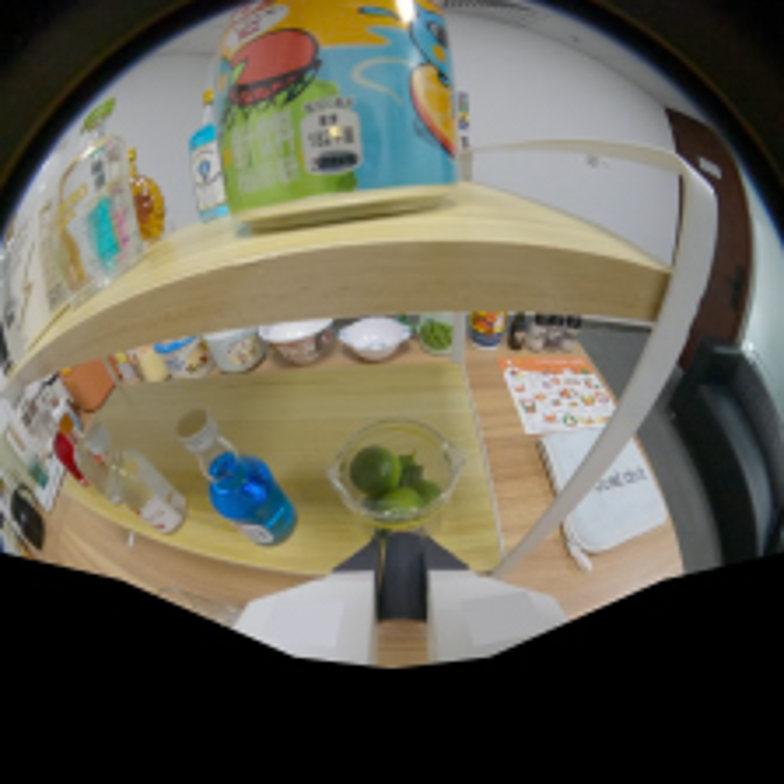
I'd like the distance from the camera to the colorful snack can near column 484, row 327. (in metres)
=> 0.532 metres
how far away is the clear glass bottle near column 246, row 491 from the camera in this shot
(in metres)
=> 0.136 metres
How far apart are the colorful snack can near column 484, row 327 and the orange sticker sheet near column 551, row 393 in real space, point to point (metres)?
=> 0.170 metres
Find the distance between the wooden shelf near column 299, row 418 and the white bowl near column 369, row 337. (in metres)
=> 0.350 metres
